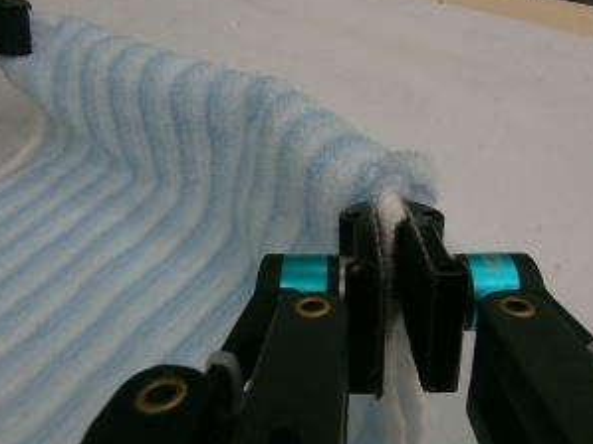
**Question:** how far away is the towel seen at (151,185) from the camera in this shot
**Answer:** 0.224 meters

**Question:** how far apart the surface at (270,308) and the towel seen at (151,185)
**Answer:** 0.165 meters

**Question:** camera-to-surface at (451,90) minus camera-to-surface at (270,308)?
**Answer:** 0.156 meters

